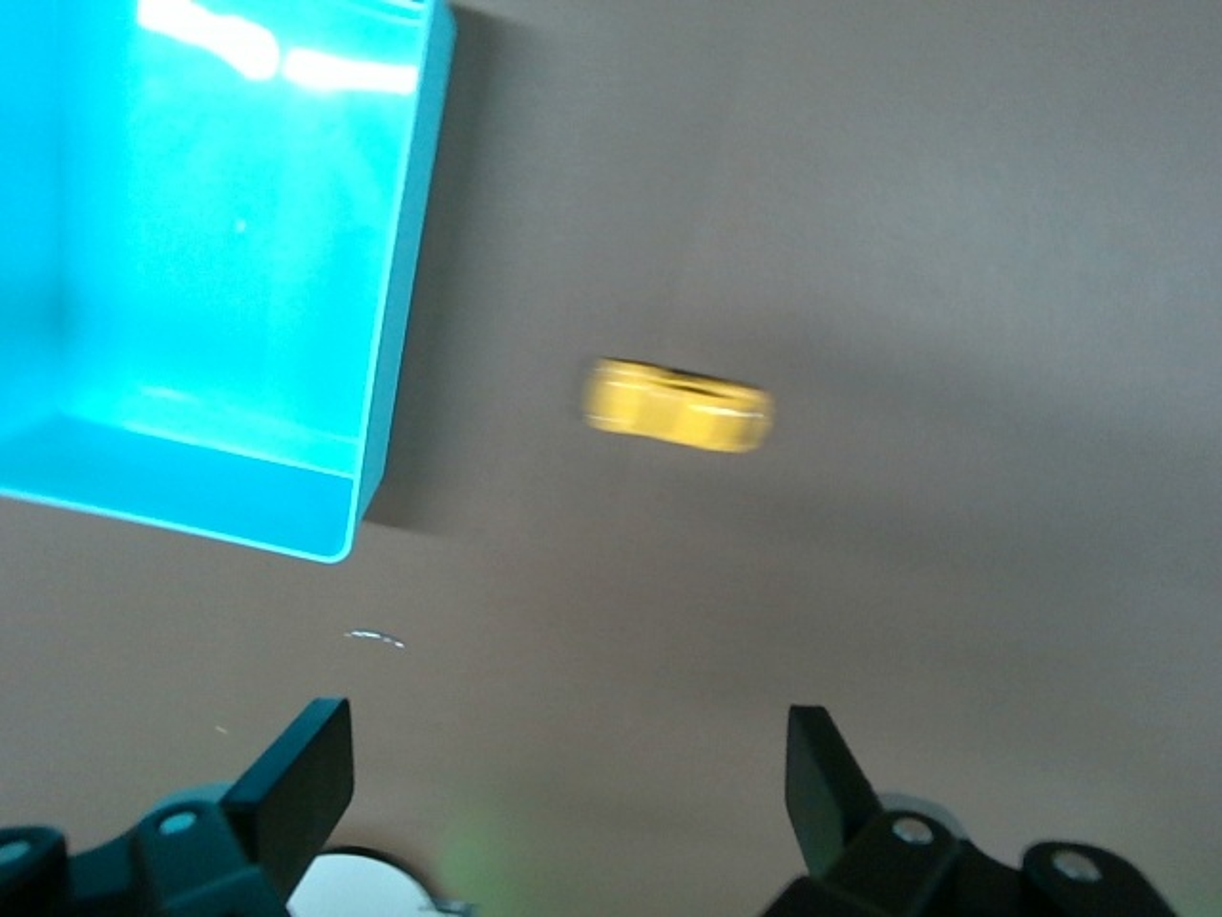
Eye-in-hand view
### The turquoise bin at [218, 161] is fixed in place; which horizontal direction should the yellow beetle car be shifted to reach it?
left

### Is the yellow beetle car too wide to be grasped by fingers that can open only to 0.97 inches? Write 1 for yes and 0 for no.
1

### As seen in the frame, should the turquoise bin at [218, 161] be carried up or down to reach the yellow beetle car?
down

